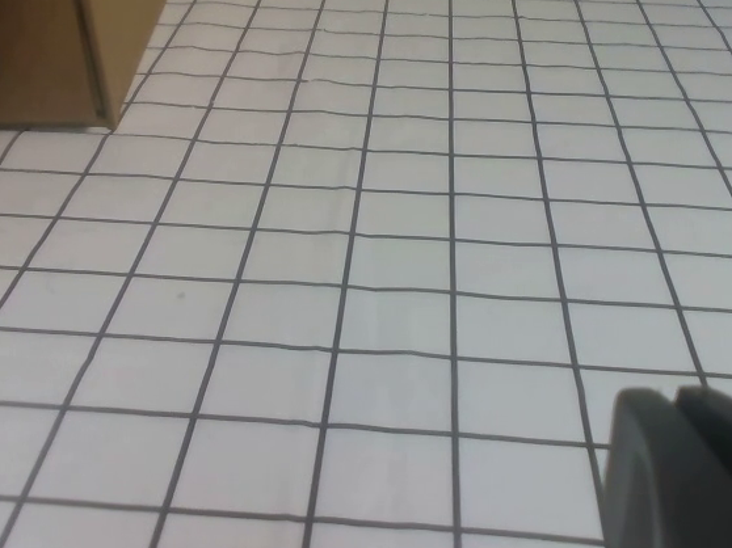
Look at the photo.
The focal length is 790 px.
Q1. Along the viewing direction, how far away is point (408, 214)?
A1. Approx. 15 in.

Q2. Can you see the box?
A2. Yes.

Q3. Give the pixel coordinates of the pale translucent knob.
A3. I can't spot any pale translucent knob.

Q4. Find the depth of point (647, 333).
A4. Approx. 13 in.

